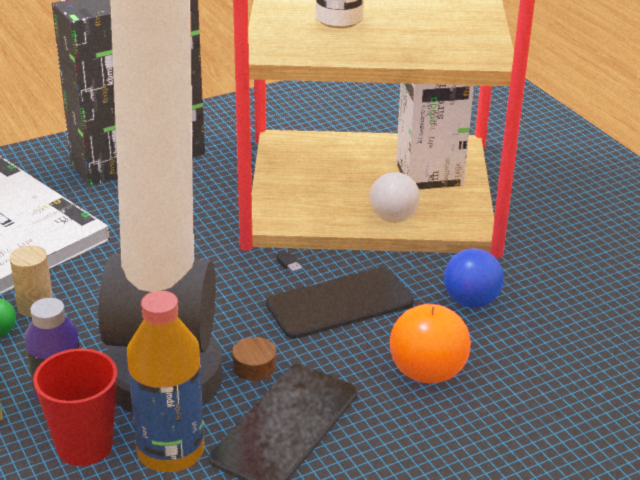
Q: How long would a straight line from the ball at <473, 278> to the cylinder at <30, 276> be? Use a full sentence.
A: The estimated distance from the cylinder at <30, 276> to the ball at <473, 278> is 0.45 m.
Q: Quick one: point <612, 3> nearer the lens than the phone at <338, 302>? Write 1 for yes and 0 for no.
A: 0
Q: Is the ball at <473, 278> more distant from the camera than 0.6 m? Write 1 for yes and 0 for no.
A: 1
Q: How far from the camera would you say the cylinder at <30, 276> is? Use a full sentence.
A: Measured from the camera, the cylinder at <30, 276> is 1.23 m away.
Q: Which is nearer to us in this shot, point <261, 415> or point <285, 139>? Use a full sentence.
A: Of point <261, 415> and point <285, 139>, the camera is closer to point <261, 415>.
Q: Identify whichever of point <482, 141> and point <19, 348> lies farther from the camera. Use a full sentence.
A: Of point <482, 141> and point <19, 348>, the one sitting further away is point <482, 141>.
Q: So how far away from us is point <277, 384> in this picture? Use a full sentence.
A: The depth of point <277, 384> is 1.17 m.
Q: Could you estimate how far point <275, 228> is from the camera? Use a full sentence.
A: Point <275, 228> lies at roughly 1.38 m from the camera.
